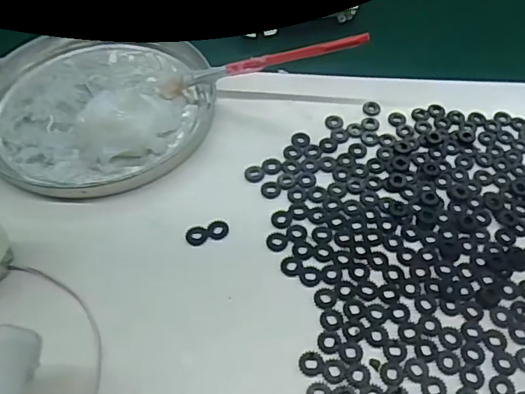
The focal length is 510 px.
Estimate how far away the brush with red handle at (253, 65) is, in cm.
29.3
